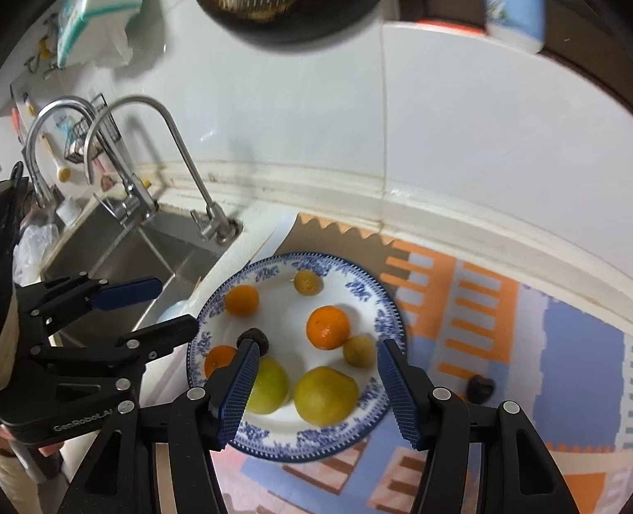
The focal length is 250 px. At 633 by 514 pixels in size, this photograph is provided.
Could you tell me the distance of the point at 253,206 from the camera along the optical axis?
0.39 m

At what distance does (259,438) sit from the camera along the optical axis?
0.17 meters

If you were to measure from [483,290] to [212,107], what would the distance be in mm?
431

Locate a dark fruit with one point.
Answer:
(254, 338)

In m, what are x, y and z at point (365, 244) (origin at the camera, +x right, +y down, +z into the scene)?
(0.058, -0.015, 0.297)

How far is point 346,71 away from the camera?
20.4 cm

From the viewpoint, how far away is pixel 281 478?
0.496 ft

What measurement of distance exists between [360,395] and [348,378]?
0.03 m

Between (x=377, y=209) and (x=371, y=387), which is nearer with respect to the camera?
(x=371, y=387)

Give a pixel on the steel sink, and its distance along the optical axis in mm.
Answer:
[125, 255], 420 mm

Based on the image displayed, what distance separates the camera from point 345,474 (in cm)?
14.9

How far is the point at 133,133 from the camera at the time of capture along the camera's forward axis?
1.448 feet

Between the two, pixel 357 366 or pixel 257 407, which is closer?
pixel 257 407

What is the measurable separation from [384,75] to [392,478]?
0.35 m

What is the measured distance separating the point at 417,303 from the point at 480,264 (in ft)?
0.33

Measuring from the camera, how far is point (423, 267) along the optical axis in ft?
0.88

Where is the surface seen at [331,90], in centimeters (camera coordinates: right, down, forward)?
(1.5, -17.7, 22.8)

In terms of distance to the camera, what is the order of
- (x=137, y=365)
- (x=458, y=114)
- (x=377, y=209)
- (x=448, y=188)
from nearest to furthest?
(x=137, y=365)
(x=458, y=114)
(x=448, y=188)
(x=377, y=209)

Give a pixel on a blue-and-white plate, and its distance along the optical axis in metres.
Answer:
(372, 297), 0.244 metres

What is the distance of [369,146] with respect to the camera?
263 mm
